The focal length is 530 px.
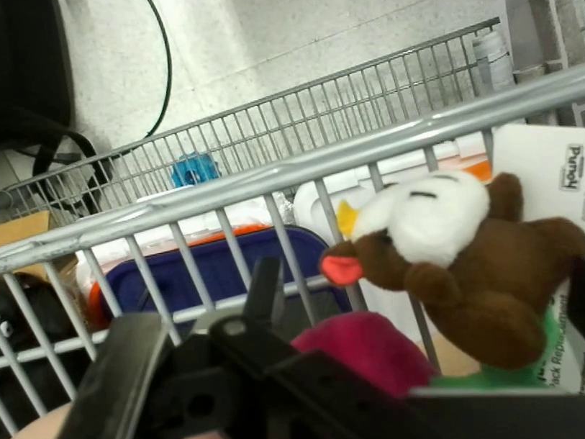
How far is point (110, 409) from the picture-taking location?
0.090 m

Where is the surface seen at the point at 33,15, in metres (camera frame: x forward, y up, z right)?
(0.865, 0.321, -0.405)

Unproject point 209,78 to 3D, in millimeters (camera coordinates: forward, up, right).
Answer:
(933, 246, -144)

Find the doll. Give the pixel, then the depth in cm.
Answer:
(501, 278), 14.9 cm

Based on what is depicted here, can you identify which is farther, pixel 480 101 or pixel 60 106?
pixel 60 106

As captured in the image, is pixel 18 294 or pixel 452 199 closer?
pixel 452 199

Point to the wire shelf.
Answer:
[235, 191]

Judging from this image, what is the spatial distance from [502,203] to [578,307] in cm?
3.9

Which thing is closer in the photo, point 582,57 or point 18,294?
point 18,294

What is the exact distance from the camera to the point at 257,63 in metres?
0.908

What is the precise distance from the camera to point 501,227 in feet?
0.522

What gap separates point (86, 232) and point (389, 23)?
727mm

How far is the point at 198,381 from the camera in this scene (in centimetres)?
11.4

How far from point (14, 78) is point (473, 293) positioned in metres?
0.859

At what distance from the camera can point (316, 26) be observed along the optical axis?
866mm

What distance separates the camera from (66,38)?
960 millimetres

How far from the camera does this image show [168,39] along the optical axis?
3.033ft

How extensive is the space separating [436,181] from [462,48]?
0.668 m

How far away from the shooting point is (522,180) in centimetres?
16.8
